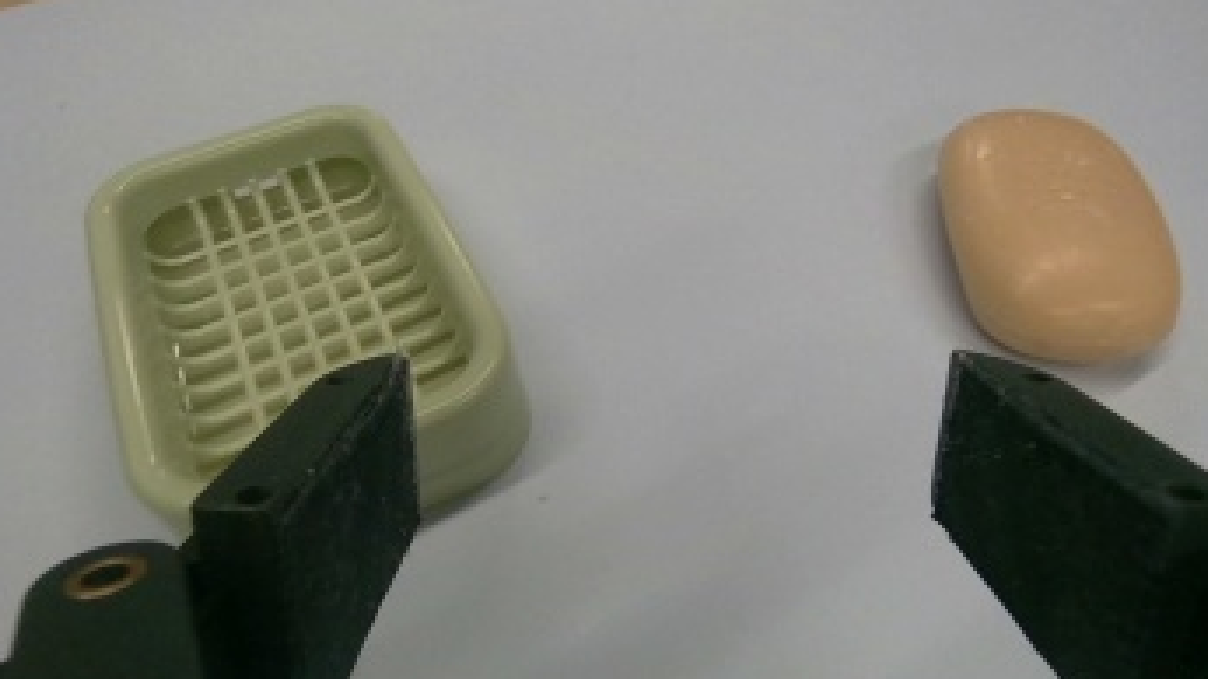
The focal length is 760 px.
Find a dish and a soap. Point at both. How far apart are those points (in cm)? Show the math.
Dish: pixel (299, 309), depth: about 19.7 cm
Soap: pixel (1059, 232), depth: about 19.9 cm
Difference in the image plane: about 20.0 cm
Depth difference = 19.9 - 19.7 = 0.2 cm
Straight-line distance = sqrt(difference in the image plane^2 + depth difference^2) = sqrt(20.0^2 + 0.2^2) = 20.0 cm
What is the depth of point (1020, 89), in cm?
27.4
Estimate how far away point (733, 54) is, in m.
0.291
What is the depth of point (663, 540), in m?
0.175
